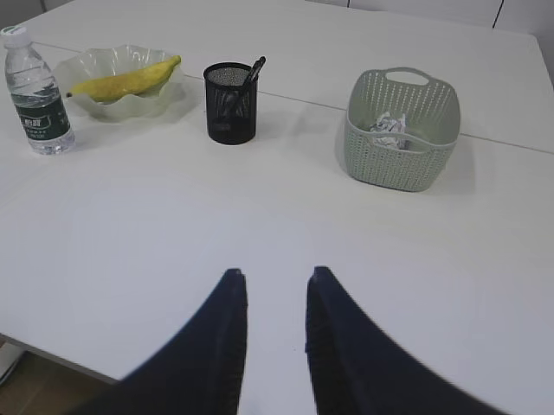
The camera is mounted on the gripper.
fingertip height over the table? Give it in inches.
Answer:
11.5 inches.
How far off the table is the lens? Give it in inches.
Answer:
15.4 inches.
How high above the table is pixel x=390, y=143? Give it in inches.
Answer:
3.2 inches.
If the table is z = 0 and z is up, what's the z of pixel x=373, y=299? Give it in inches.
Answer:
0.0 inches.
